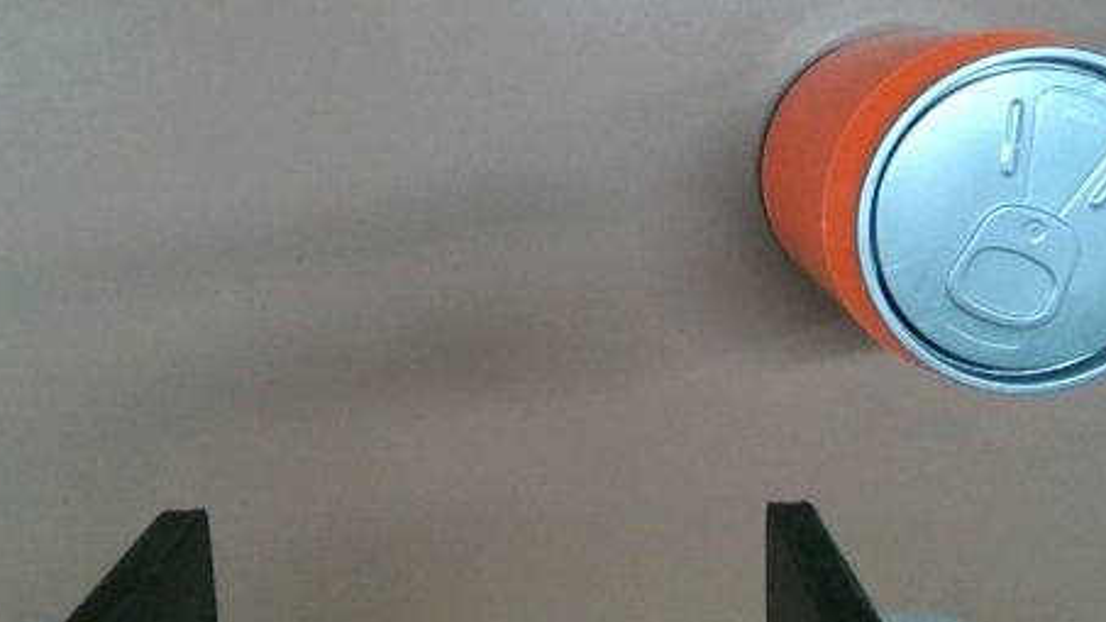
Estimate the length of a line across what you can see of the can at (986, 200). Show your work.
Actual span: about 17.3 cm
Opposite edges: (986, 32), (986, 389)
Span in the image = 389 - 32 = 357 px
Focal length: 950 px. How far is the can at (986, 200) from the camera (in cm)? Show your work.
Depth = focal length * actual span / span in the image = 950 * 17.3 / 357 = 46.0 cm
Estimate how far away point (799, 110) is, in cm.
58.0
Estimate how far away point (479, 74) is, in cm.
65.0
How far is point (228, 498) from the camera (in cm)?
70.2
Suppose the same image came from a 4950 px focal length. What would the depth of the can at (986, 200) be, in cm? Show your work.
Depth = focal length * actual span / span in the image = 4950 * 17.3 / 357 = 239.9 cm
